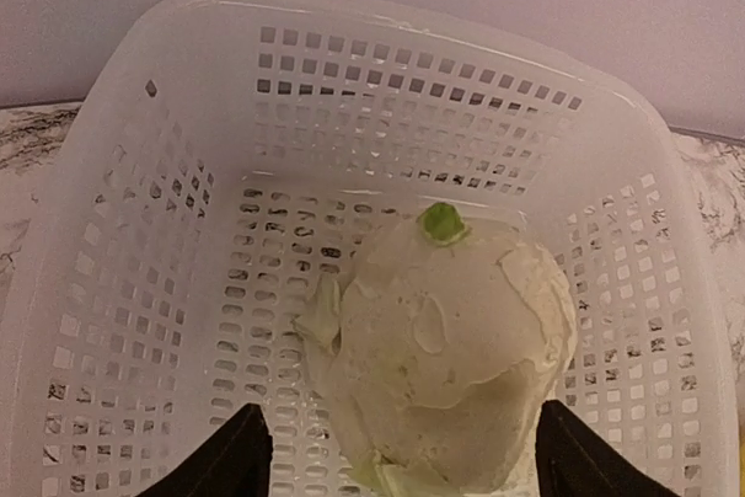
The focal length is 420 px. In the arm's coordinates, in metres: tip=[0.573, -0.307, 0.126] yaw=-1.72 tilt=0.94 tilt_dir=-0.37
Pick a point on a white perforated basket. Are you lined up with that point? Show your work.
White perforated basket: at (256, 123)
Where the gripper would land if lowered vertically: (354, 420)
Gap right in the picture: about -0.057 m
Gap up in the picture: about 0.141 m
Picture right, in the arm's axes = (cos(yaw), sin(yaw)) = (cos(-1.72), sin(-1.72)) = (-0.149, -0.989)
Picture up, in the arm's axes = (-sin(yaw), cos(yaw)) = (0.989, -0.149)
Move = gap right * picture right + gap up * picture up = -0.057 * (-0.149, -0.989) + 0.141 * (0.989, -0.149) = (0.148, 0.035) m
Goal = tip + move = (0.573, -0.307) + (0.148, 0.035) = (0.721, -0.272) m
Distance to move = sqrt(0.148^2 + 0.035^2) = 0.152 m
Lined up (within 0.02 m)? 0.152 >= 0.02, so no
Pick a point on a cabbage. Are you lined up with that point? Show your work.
Cabbage: at (438, 351)
Where the gripper would land if lowered vertically: (354, 420)
Gap right in the picture: about 0.023 m
Gap up in the picture: about 0.026 m
Picture right, in the arm's axes = (cos(yaw), sin(yaw)) = (cos(-1.72), sin(-1.72)) = (-0.149, -0.989)
Picture up, in the arm's axes = (-sin(yaw), cos(yaw)) = (0.989, -0.149)
Move = gap right * picture right + gap up * picture up = 0.023 * (-0.149, -0.989) + 0.026 * (0.989, -0.149) = (0.022, -0.027) m
Goal = tip + move = (0.573, -0.307) + (0.022, -0.027) = (0.595, -0.334) m
Distance to move = sqrt(0.022^2 + (-0.027)^2) = 0.035 m
Lined up (within 0.02 m)? 0.035 >= 0.02, so no
